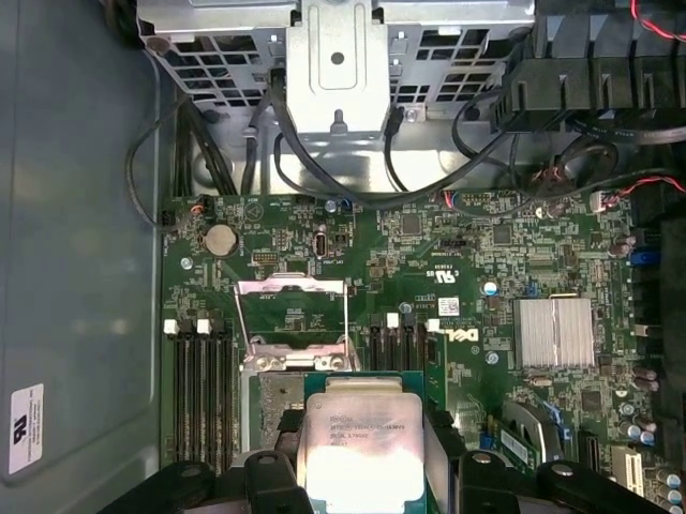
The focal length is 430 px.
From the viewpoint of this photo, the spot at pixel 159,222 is 27 cm away.
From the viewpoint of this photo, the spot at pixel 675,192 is 24 cm away.
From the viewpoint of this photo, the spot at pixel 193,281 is 28 cm away.
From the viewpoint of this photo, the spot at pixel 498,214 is 27 cm away.
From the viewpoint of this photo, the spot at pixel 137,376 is 25 cm away.
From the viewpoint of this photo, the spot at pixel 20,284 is 16 cm away.
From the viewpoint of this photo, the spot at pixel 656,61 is 20 cm away.
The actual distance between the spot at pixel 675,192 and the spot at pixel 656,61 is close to 8 cm.
